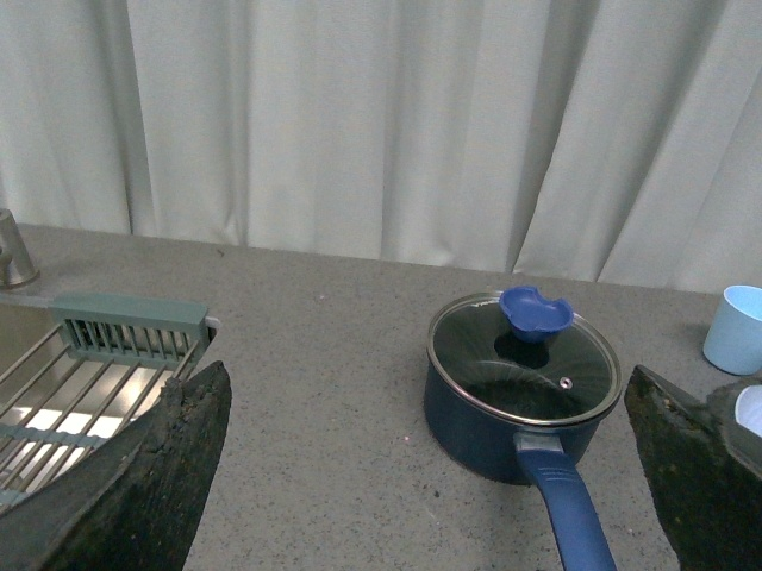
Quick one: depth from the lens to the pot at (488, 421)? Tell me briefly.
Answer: Its depth is about 0.371 metres.
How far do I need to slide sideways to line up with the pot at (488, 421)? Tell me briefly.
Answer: 0.075 metres to the right, more or less.
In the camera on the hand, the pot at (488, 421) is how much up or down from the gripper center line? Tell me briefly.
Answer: Roughly 0.205 metres down.
